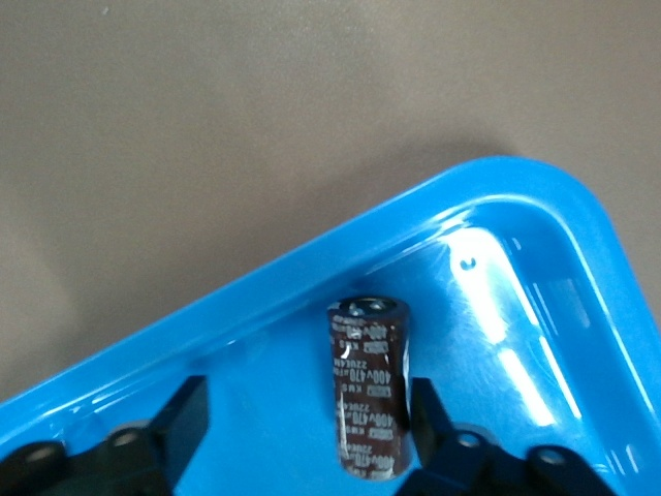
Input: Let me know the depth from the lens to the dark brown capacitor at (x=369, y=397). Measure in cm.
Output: About 13.6 centimeters.
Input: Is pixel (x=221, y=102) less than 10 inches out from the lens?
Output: Yes.
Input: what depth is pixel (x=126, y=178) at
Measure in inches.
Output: Approximately 6.4 inches.
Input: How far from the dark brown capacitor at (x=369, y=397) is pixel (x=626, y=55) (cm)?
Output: Close to 14.7 centimeters.
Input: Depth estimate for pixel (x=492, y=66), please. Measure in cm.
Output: Close to 14.2 centimeters.
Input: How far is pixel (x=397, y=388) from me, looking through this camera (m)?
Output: I'd estimate 0.136 meters.
